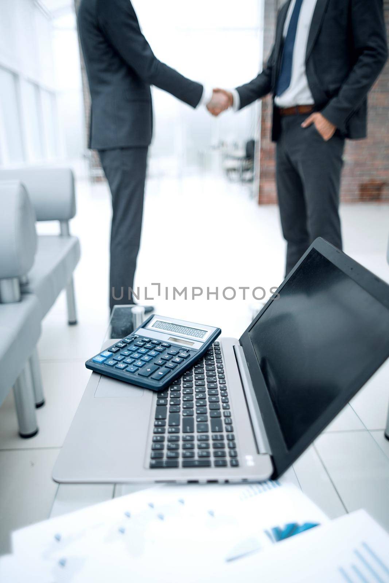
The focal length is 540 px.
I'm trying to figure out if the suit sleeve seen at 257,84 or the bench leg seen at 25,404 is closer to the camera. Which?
The bench leg.
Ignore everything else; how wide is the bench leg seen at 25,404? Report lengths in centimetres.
Approximately 6 cm.
